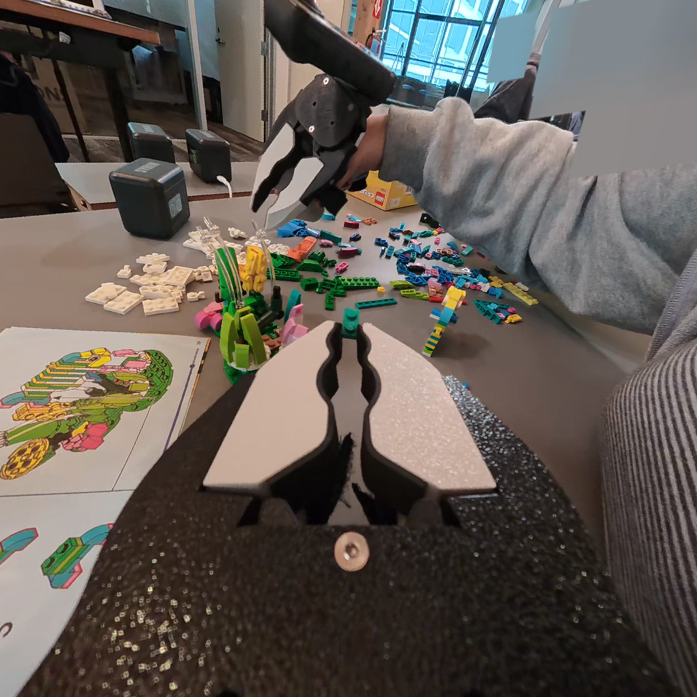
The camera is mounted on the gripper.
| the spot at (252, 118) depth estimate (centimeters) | 398.4 |
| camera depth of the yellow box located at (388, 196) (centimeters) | 53.1 |
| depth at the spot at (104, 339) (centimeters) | 20.7 |
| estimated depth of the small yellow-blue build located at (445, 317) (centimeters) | 23.6 |
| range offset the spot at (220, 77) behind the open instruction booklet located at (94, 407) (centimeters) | 382.1 |
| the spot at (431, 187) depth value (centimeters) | 32.3 |
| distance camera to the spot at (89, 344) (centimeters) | 20.1 |
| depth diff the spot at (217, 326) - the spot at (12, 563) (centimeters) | 11.9 |
